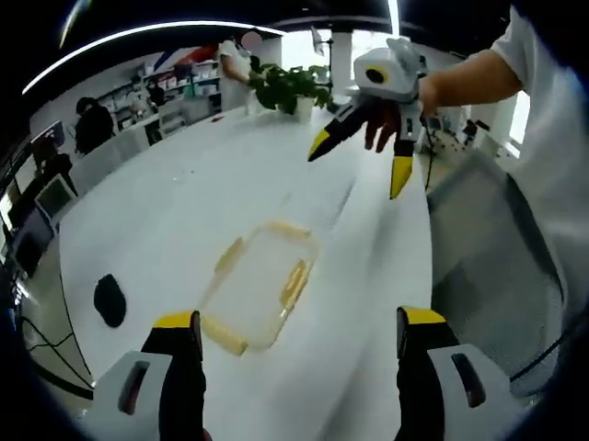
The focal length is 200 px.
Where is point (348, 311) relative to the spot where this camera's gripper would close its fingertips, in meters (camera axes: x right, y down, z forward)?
(0.062, 0.060, 0.091)

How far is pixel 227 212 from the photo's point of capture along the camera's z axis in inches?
13.83

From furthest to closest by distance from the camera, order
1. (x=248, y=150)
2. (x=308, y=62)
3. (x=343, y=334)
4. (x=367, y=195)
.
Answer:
(x=308, y=62), (x=248, y=150), (x=367, y=195), (x=343, y=334)

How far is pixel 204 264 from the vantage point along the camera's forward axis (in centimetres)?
26.6

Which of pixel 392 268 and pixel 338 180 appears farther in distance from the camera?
pixel 338 180

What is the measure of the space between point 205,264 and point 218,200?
0.523ft

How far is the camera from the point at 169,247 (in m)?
0.287

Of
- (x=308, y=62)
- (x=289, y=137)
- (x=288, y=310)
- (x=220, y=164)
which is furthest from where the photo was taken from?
(x=308, y=62)

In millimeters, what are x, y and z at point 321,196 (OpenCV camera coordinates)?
(44, -51, 385)

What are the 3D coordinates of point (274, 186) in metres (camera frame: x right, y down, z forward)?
(-0.053, -0.074, 0.410)

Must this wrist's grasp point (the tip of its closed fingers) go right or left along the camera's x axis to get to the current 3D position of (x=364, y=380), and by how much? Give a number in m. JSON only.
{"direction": "right", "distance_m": 0.073}

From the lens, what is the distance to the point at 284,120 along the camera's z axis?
827mm

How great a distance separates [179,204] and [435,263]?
1.735 feet

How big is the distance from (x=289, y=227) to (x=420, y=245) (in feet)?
0.743

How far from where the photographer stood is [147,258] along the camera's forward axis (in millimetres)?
267

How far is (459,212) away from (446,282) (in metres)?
0.151

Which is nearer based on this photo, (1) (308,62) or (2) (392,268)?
(2) (392,268)

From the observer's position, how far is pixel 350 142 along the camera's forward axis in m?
0.611

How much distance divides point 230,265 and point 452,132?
577.1 centimetres

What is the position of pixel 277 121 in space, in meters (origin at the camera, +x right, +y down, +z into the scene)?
(-0.102, -0.464, 0.819)

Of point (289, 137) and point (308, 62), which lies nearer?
point (289, 137)

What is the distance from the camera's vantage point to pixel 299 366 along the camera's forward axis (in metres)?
0.168

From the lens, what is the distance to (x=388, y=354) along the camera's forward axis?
0.170 m

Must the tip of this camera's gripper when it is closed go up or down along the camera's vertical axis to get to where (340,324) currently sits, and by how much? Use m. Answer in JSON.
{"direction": "down", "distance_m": 0.071}

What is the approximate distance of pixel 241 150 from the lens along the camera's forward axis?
0.573 m

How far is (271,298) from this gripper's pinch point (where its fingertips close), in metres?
0.120

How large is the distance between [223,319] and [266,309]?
0.057 meters
